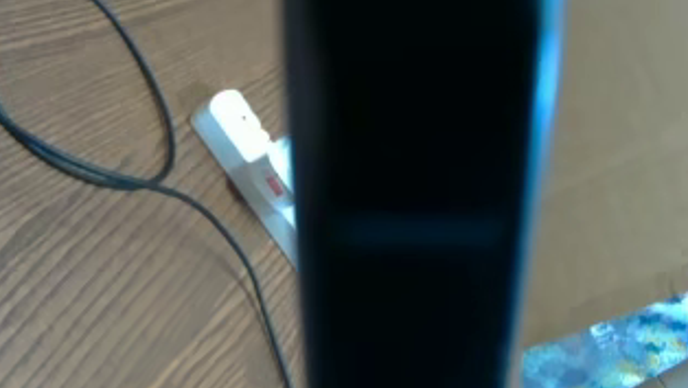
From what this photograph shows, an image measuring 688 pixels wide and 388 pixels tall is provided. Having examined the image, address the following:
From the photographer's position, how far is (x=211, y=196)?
0.57 m

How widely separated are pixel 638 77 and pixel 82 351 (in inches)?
29.53

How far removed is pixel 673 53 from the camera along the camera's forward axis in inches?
34.25

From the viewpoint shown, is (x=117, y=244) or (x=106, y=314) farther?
(x=117, y=244)

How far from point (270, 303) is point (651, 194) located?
23.75 inches

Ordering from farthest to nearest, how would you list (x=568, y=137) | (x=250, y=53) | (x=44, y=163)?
(x=568, y=137) → (x=250, y=53) → (x=44, y=163)

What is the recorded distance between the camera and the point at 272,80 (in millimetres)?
747

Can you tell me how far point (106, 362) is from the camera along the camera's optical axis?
416mm

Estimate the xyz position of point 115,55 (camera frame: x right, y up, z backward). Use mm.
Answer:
(-169, 101, -553)

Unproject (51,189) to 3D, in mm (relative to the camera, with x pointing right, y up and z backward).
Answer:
(-175, 2, -444)

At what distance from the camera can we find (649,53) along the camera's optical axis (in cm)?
87.7

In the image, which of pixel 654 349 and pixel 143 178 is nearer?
pixel 143 178

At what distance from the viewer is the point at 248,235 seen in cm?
59.1

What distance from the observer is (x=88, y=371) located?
1.324 feet

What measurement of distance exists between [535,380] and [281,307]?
65.8cm

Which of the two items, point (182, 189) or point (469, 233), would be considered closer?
point (469, 233)

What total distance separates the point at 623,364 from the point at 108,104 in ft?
2.82

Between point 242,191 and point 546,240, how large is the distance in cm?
53.8

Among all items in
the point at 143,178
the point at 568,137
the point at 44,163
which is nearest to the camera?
the point at 44,163

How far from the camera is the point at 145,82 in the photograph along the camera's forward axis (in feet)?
1.87

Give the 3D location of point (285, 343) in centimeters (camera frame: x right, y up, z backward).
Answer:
(-4.5, -11.9, -56.6)

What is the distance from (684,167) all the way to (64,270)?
30.95 inches

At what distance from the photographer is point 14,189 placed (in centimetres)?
42.2
